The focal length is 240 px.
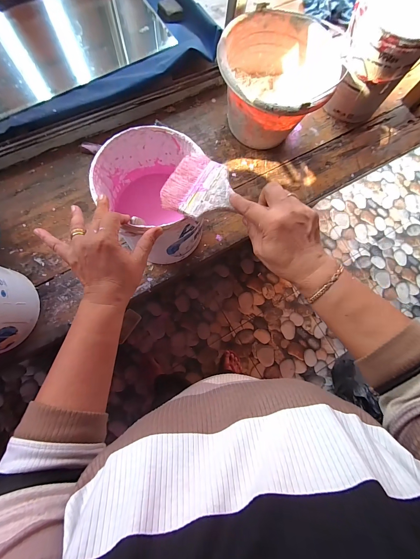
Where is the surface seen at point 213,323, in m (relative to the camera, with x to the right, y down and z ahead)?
(0.014, 0.217, 1.174)

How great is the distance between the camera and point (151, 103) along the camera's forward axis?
1.877 feet

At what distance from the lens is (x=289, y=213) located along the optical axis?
0.929 ft

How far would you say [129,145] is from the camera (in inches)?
15.86

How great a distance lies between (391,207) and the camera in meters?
1.356

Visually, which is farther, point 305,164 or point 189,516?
point 305,164

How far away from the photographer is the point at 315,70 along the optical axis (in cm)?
54.0

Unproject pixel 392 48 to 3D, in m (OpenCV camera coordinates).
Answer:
(0.347, -0.439, 0.473)

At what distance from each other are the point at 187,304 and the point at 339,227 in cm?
90.5

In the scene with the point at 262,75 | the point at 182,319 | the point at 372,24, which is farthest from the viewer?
the point at 182,319

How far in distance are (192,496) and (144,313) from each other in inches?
39.26

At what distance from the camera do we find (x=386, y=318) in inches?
10.71

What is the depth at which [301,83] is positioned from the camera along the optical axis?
0.560m

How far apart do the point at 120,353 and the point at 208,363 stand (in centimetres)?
40.2

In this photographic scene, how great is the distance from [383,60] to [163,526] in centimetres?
78.7

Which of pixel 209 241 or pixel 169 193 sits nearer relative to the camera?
pixel 169 193

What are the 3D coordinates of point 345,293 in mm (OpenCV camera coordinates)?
(155, 16, 282)

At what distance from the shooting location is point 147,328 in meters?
1.137

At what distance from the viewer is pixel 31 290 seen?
474 mm

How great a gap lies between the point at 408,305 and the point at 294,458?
144.5 cm

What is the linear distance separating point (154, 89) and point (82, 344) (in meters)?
0.580

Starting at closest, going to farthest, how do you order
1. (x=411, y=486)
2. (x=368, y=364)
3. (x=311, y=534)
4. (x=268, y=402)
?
(x=311, y=534)
(x=411, y=486)
(x=268, y=402)
(x=368, y=364)

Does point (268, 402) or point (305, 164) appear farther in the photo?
point (305, 164)
